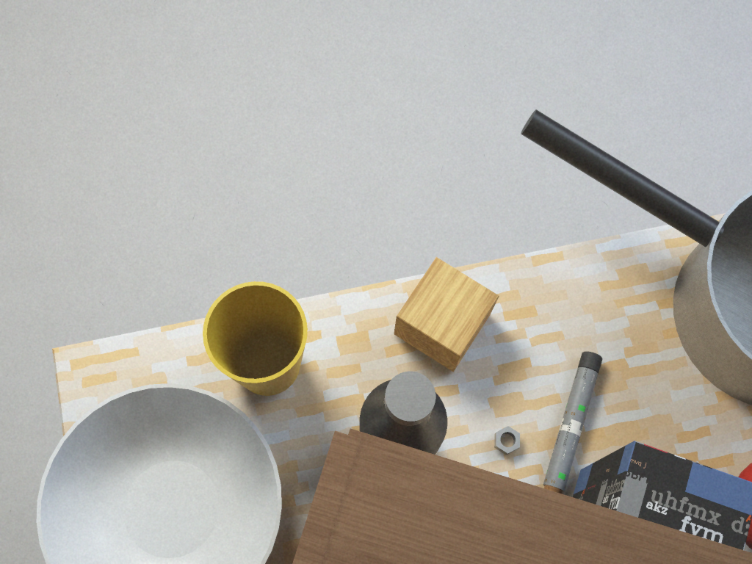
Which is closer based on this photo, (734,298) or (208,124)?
(734,298)

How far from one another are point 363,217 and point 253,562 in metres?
0.83

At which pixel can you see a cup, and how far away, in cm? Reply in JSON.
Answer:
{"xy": [256, 336], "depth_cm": 83.5}

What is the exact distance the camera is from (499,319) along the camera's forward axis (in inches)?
33.44

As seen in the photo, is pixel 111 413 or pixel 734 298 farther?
pixel 734 298

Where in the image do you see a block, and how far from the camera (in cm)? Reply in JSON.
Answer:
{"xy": [444, 313], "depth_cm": 78.9}

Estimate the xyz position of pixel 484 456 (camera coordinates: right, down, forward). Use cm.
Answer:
(8.8, 14.1, 81.6)

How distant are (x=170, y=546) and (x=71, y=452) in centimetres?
10.7

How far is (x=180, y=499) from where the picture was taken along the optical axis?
2.616 ft

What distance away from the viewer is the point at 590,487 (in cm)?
74.8

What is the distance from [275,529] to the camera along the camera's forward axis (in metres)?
0.74

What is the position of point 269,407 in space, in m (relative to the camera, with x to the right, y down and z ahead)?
(-0.087, 0.102, 0.824)

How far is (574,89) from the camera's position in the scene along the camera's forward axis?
5.225 feet

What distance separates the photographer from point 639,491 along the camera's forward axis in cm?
64.4

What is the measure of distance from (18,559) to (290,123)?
0.74 metres

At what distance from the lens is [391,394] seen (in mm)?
595

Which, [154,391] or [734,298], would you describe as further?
[734,298]

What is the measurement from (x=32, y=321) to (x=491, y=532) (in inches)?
44.13

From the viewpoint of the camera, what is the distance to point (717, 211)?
60.49 inches
